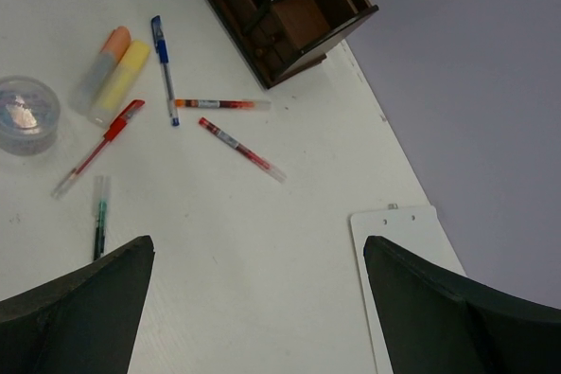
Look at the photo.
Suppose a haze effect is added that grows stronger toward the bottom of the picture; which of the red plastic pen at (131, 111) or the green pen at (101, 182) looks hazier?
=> the green pen
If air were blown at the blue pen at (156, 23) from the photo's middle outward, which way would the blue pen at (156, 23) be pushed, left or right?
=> left
